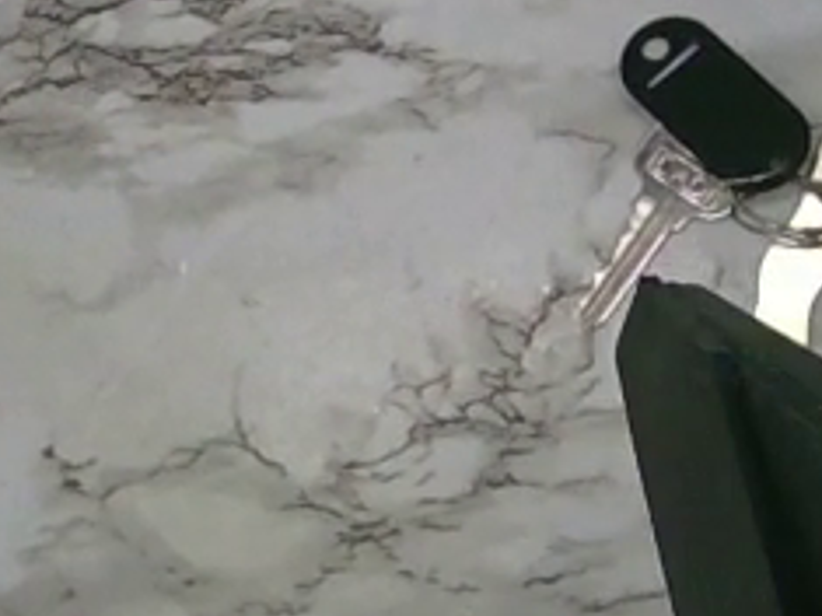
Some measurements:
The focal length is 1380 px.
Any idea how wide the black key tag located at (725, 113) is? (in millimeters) 22 mm.
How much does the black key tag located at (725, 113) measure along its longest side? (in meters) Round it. 0.05 m.
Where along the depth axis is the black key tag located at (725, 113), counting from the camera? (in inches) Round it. 11 in.
